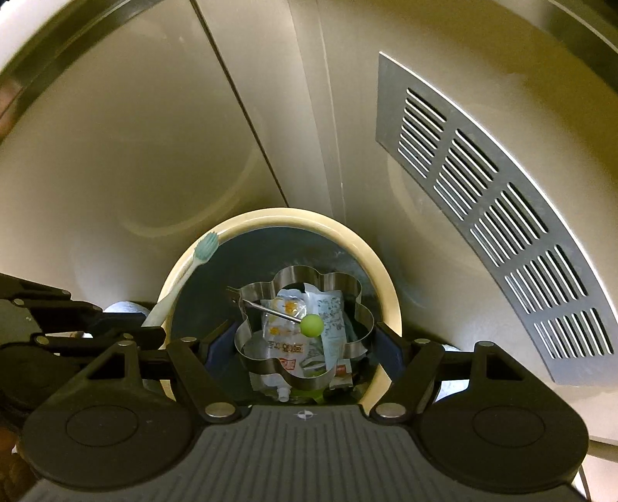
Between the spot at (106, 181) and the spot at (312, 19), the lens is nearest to the spot at (312, 19).
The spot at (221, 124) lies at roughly 26.2 centimeters from the camera.
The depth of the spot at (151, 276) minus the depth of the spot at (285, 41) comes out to 17.4 centimeters.
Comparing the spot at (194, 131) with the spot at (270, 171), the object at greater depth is the spot at (270, 171).
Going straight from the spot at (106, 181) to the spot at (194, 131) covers 10.2 centimeters.
